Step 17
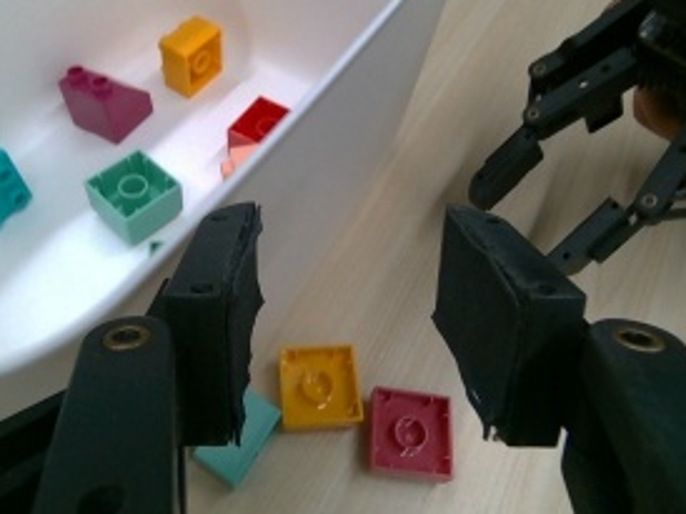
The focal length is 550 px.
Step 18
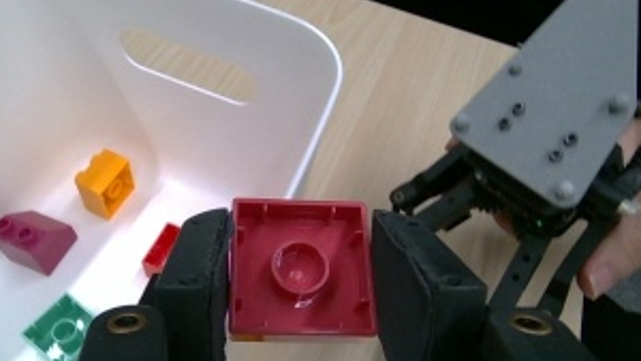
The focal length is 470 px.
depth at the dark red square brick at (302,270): 9.7 centimetres
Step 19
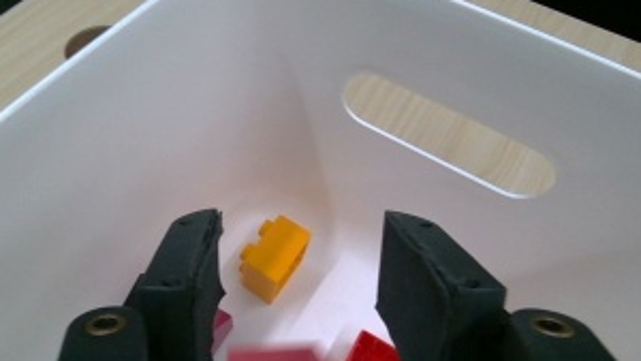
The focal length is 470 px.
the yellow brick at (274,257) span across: 2.3 centimetres
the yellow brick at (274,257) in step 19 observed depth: 21.9 centimetres
